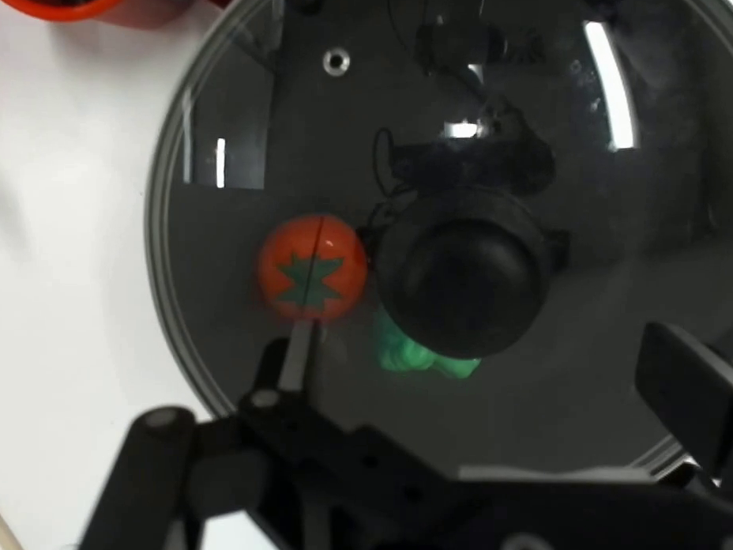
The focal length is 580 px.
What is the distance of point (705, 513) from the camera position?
8.2cm

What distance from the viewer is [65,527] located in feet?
1.37

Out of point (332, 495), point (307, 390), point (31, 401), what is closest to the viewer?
point (332, 495)

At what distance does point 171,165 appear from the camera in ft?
0.79

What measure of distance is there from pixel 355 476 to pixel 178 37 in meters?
0.30

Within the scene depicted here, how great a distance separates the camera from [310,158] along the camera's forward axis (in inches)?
12.11

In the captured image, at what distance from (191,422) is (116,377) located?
303 millimetres

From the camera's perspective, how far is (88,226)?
0.35m

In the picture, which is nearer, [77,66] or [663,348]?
[663,348]

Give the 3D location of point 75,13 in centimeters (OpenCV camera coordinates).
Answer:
(-12.0, -10.8, 24.1)

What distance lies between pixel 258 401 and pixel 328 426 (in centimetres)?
1.6

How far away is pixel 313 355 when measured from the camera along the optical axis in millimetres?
136

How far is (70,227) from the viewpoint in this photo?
13.92 inches

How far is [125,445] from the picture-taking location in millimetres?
101

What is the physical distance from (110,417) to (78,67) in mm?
221

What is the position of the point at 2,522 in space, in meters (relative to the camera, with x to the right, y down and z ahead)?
(-0.262, 0.179, 0.420)

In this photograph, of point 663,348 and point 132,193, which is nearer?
point 663,348

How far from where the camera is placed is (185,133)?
24.0 centimetres

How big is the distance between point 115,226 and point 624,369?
301 millimetres

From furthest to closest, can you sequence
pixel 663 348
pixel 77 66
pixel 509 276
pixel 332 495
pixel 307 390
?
pixel 77 66 > pixel 509 276 > pixel 663 348 > pixel 307 390 > pixel 332 495

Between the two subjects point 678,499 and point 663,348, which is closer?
point 678,499

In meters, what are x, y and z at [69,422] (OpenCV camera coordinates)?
(-0.200, 0.099, 0.392)

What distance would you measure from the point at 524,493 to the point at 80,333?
34.9 cm
